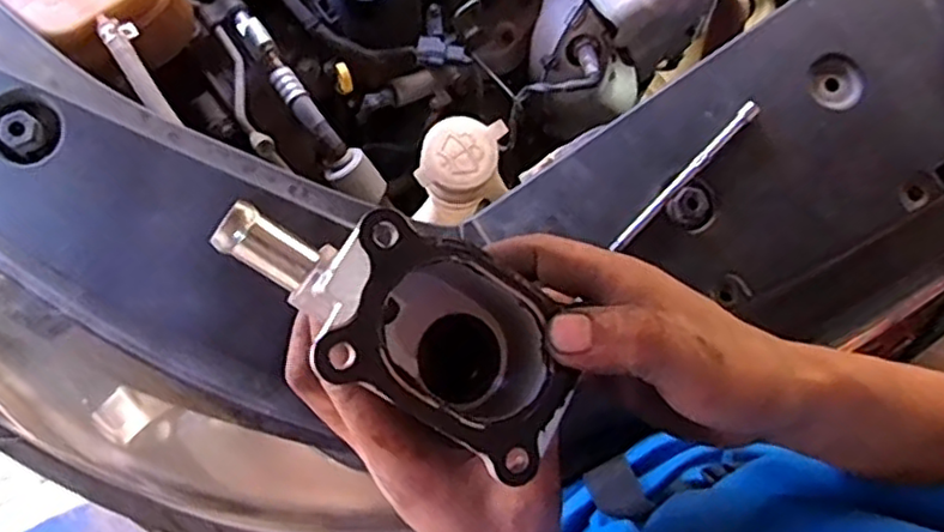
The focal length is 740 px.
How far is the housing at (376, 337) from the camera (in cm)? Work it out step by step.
Edges: (227, 213), (567, 407)
Real size ≈ 14.2 cm
Size in the image = √((567 - 227)² + (407 - 213)²) = 391 px
Depth = focal length × real size / size in the image = 740 × 14.2 / 391 = 26.9 cm
